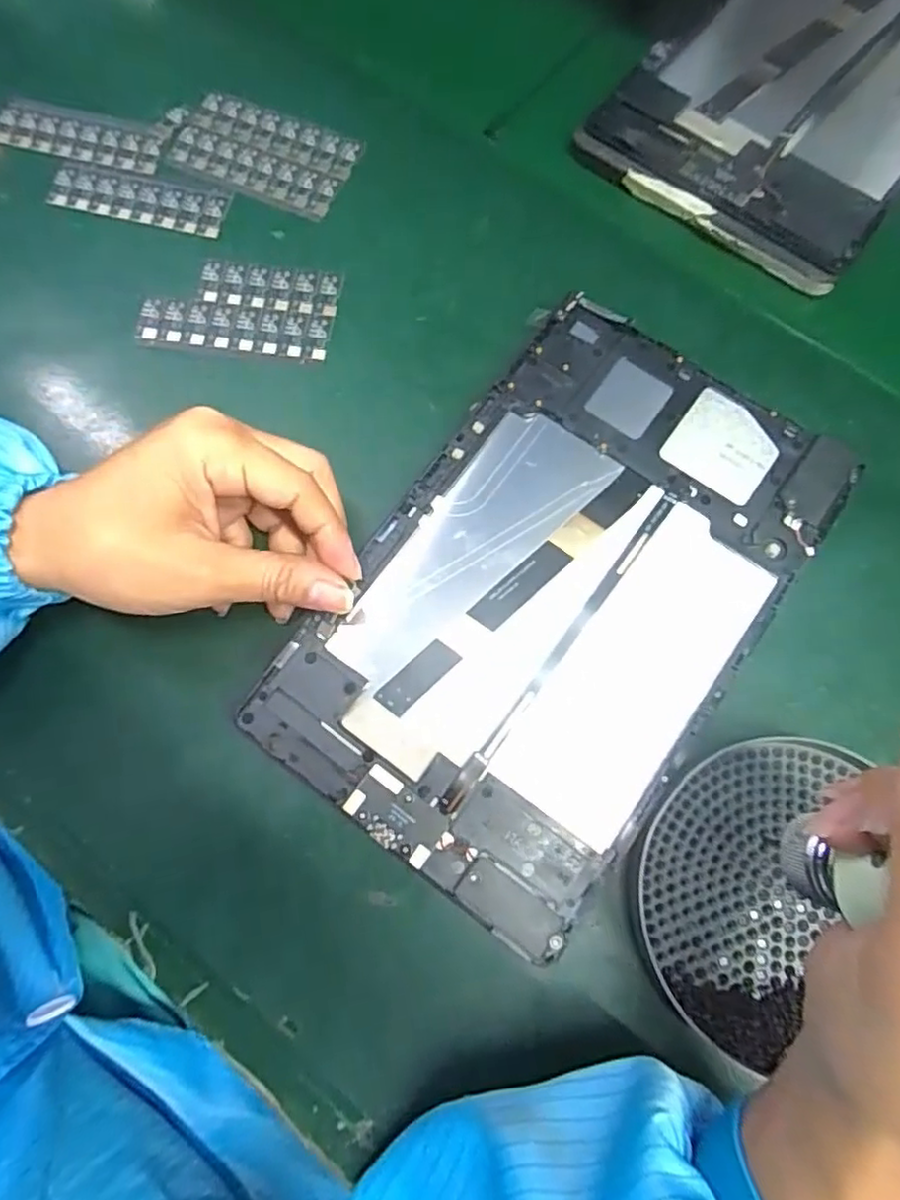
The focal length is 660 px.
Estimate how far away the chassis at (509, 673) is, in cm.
26.8
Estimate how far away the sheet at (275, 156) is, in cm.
34.5
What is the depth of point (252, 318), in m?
0.319
